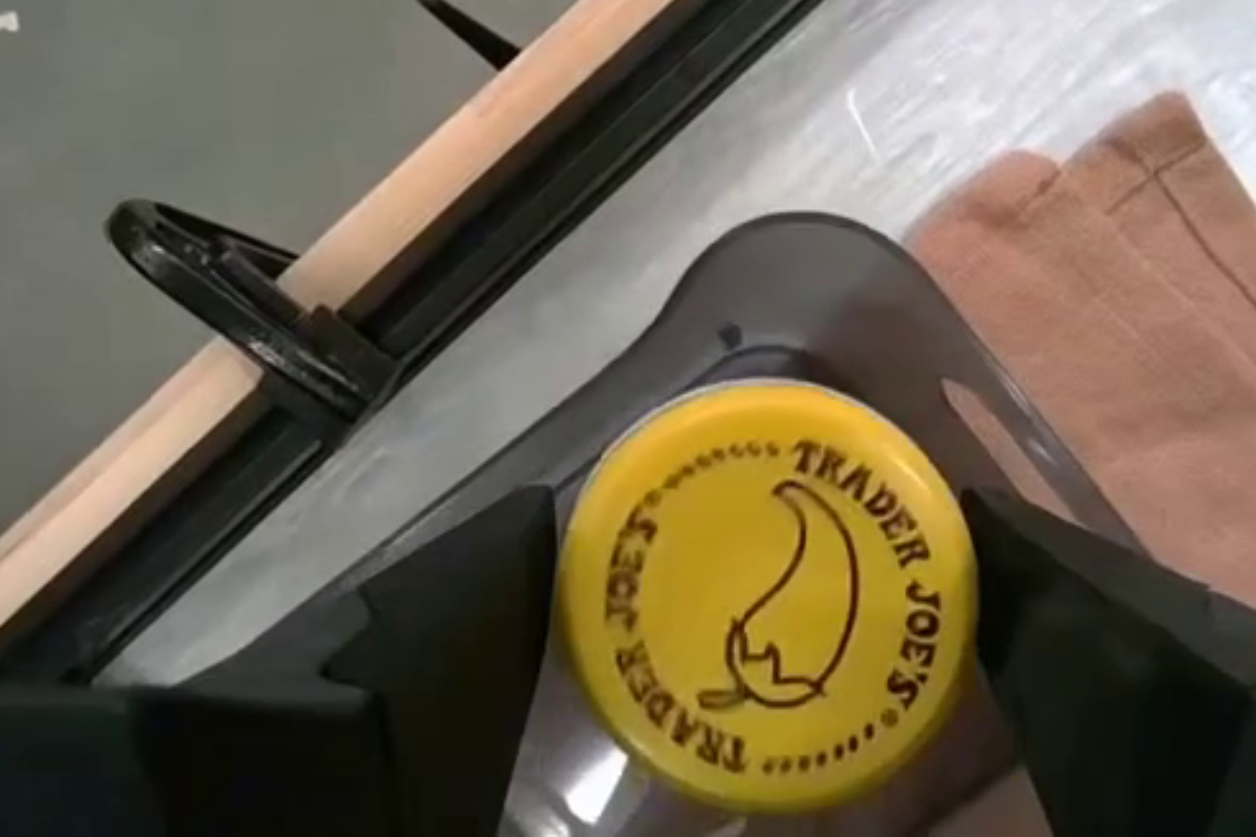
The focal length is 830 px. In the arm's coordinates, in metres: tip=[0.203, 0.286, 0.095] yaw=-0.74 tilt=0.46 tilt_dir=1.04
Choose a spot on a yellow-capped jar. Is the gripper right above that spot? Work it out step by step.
Yellow-capped jar: pixel (761, 587)
Spot straight below the gripper: (764, 528)
Gap right in the picture ≈ 0.000 m
Gap up in the picture ≈ -0.006 m
Picture right, in the arm's axes = (cos(yaw), sin(yaw)) = (cos(-0.74), sin(-0.74)) = (0.738, -0.674)
Picture up, in the arm's axes = (-sin(yaw), cos(yaw)) = (0.674, 0.738)
Move = gap right × picture right + gap up × picture up = 0.000 × (0.738, -0.674) + (-0.006) × (0.674, 0.738) = (-0.004, -0.004) m
New position = tip + move = (0.203, 0.286) + (-0.004, -0.004) = (0.199, 0.282) m
Distance to move = √((-0.004)² + (-0.004)²) = 0.006 m
Lined up (within 0.02 m)? 0.006 < 0.02, so yes
